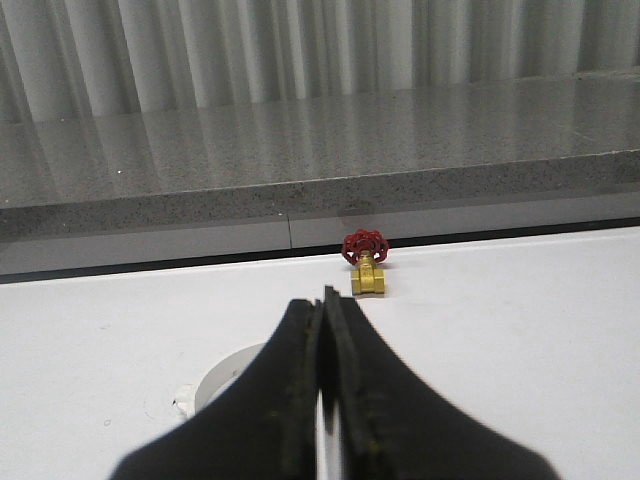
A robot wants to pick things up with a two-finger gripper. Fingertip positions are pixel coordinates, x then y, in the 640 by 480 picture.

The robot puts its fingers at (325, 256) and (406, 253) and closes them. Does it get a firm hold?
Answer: Yes

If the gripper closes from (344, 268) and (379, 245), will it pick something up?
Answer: No

